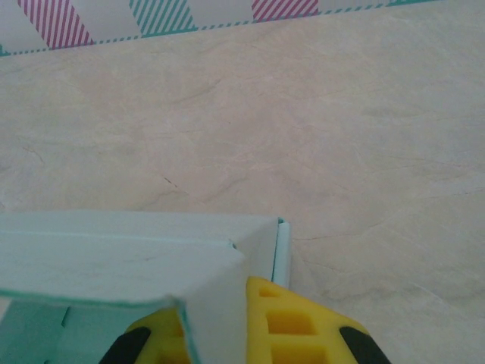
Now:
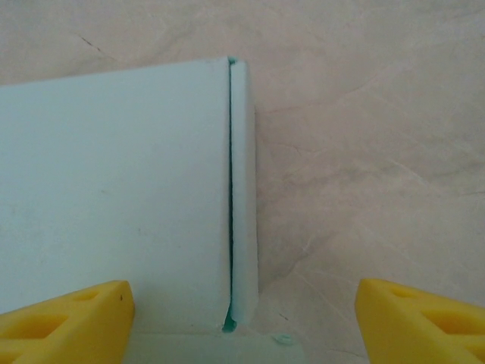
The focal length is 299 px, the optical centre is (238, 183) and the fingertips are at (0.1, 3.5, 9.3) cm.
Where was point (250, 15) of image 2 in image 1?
[290, 170]
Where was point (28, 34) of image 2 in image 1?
[124, 172]
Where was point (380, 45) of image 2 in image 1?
[390, 195]
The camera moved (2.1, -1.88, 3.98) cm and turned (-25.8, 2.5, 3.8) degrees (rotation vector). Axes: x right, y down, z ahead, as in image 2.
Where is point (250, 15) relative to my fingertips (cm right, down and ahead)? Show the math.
In image 1: (290, 170)
Lens distortion: small
Corrected for the turn = (290, 170) rotated by (25.8, -2.5, -3.8) degrees = (277, 19)
Shift in x = 277 - 250 = 27 px
Pixels from centre = 277 - 238 = 39 px
Depth = (focal length × move right - pixels from centre × move ahead) / shift = (299 × 2.1 - 39 × 3.98) / 27 = (627.9 - 155.22) / 27 = 472.68 / 27 = 17.5 cm
Right of the camera = (x - centre x) × depth / focal length = (250 - 238) × 17.5 / 299 = 0.7 cm
Down from the camera = (y - centre y) × depth / focal length = (15 - 183) × 17.5 / 299 = -9.8 cm
Offset = (right, down, depth) - fingertips = (0.7, -9.8, 17.5) - (0.1, 3.5, 9.3) = (0.6, -13.3, 8.2) cm
Between the fingers? no
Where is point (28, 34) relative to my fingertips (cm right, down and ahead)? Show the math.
In image 1: (124, 172)
Lens distortion: small
Corrected for the turn = (124, 172) rotated by (25.8, -2.5, -3.8) degrees = (88, 33)
Shift in x = 88 - 28 = 60 px
Pixels from centre = 88 - 238 = -150 px
Depth = (focal length × move right - pixels from centre × move ahead) / shift = (299 × 2.1 - (-150) × 3.98) / 60 = (627.9 - (-597)) / 60 = 1224.9 / 60 = 20.4 cm
Right of the camera ≈ -14.6 cm
Down from the camera ≈ -10.3 cm
Offset = (right, down, depth) - fingertips = (-14.6, -10.3, 20.4) - (0.1, 3.5, 9.3) = (-14.7, -13.8, 11.1) cm
Between the fingers? no
